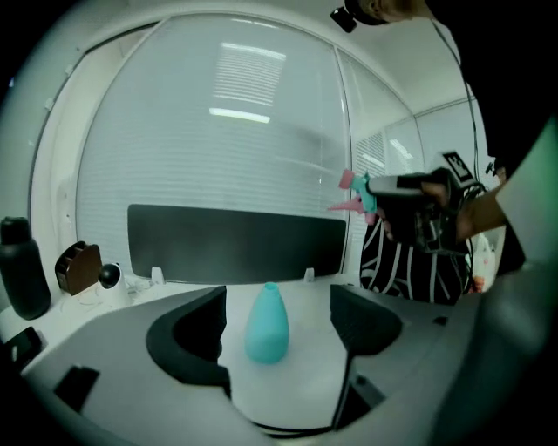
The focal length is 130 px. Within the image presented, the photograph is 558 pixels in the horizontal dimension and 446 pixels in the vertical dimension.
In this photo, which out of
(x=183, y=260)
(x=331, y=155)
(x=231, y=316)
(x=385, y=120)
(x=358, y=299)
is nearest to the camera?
(x=358, y=299)

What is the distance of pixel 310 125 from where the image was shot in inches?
19.43

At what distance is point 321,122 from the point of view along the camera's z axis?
0.510 metres

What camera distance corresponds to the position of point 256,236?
42.1cm

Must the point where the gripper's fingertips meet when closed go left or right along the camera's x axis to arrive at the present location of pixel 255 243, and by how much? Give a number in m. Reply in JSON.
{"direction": "left", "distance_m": 0.089}

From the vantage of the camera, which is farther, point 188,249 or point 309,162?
point 309,162

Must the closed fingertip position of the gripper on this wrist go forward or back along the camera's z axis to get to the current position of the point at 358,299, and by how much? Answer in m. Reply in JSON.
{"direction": "back", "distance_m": 0.055}

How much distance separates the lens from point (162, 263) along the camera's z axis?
328 mm

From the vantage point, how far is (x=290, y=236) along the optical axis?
1.505ft

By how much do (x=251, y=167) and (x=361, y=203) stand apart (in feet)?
1.225

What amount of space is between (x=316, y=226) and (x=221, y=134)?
482mm

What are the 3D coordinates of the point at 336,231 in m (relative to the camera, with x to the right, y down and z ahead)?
(0.235, 0.036, 0.524)

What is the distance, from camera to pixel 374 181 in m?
0.160

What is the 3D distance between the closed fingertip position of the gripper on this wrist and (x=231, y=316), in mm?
277

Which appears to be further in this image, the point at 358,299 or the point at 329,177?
the point at 329,177

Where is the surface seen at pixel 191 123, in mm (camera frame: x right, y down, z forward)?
(-309, -349, 342)

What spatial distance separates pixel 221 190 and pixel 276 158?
231 mm

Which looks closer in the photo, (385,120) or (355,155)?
(355,155)

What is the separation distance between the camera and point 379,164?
26.31 inches

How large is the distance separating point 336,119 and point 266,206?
1.919 feet

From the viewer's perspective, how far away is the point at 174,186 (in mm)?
355

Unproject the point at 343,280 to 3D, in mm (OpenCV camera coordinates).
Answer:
(275, 253, 512)

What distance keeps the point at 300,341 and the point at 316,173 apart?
562 millimetres

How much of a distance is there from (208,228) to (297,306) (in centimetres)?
35.1

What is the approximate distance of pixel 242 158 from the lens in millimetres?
421

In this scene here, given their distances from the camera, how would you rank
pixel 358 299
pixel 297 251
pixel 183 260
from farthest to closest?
1. pixel 297 251
2. pixel 183 260
3. pixel 358 299

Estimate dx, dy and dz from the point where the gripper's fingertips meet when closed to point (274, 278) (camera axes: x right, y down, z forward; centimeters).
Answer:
(-2.9, 15.0, 34.9)
